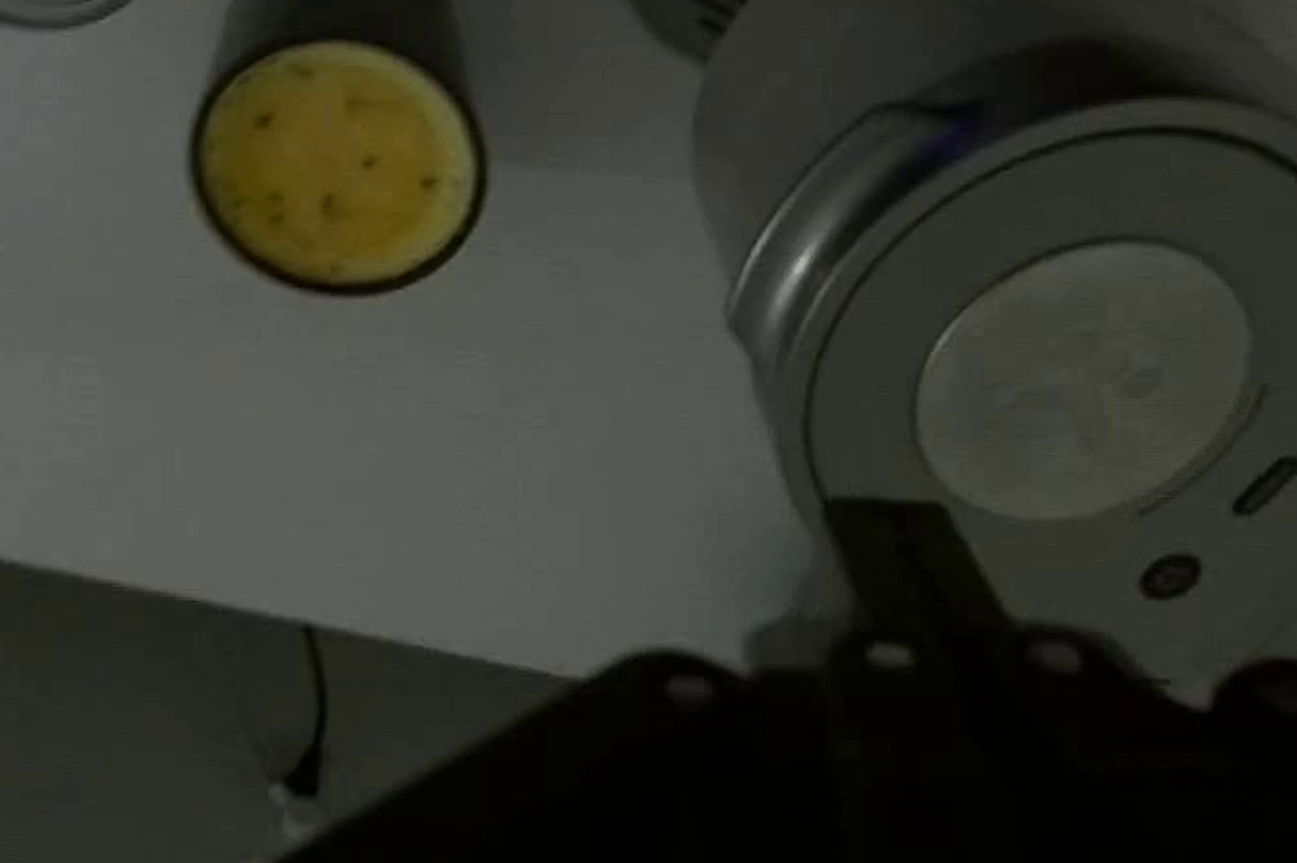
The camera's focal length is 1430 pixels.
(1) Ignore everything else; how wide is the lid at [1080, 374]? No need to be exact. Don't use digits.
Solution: Six centimetres
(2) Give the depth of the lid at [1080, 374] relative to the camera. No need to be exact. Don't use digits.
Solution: Twenty-six centimetres
